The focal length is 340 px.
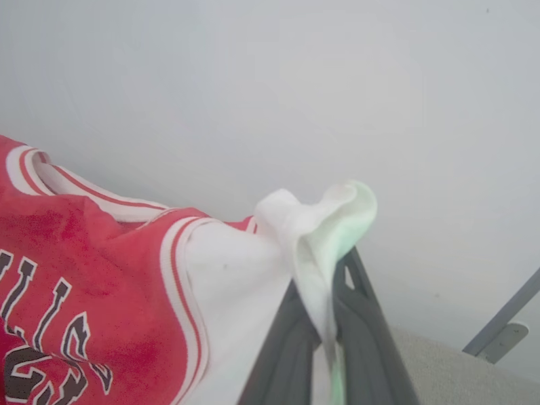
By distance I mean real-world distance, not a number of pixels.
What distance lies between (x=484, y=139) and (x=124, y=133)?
1.860 feet

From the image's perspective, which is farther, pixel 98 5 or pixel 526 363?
pixel 526 363

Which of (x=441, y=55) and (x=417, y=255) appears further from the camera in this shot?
(x=417, y=255)

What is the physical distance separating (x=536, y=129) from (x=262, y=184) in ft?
1.297

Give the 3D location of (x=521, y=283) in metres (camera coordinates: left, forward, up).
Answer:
(-0.405, 0.490, -0.133)

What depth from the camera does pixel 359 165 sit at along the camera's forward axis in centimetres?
47.5

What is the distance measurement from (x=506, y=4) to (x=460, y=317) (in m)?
0.516

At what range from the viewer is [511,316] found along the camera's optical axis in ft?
1.779

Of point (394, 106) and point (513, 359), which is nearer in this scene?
point (394, 106)

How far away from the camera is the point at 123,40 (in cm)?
50.1

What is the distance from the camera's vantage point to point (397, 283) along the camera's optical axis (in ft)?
1.917

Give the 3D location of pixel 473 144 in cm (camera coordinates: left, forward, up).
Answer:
(-26.0, 39.1, 7.3)

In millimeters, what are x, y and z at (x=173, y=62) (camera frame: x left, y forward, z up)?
(136, 490, 200)

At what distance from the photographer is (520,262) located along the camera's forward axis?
46.7 cm

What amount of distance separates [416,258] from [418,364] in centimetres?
19.1

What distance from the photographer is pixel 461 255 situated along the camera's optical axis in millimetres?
499

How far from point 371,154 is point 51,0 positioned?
1.679 feet

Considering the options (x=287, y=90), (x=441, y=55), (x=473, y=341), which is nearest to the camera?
(x=441, y=55)

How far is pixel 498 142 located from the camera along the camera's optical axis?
0.377 m

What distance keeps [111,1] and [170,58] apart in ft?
0.342

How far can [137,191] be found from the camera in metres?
0.691

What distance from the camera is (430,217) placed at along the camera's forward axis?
0.480 meters

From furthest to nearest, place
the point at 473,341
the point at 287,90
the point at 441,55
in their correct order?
1. the point at 473,341
2. the point at 287,90
3. the point at 441,55
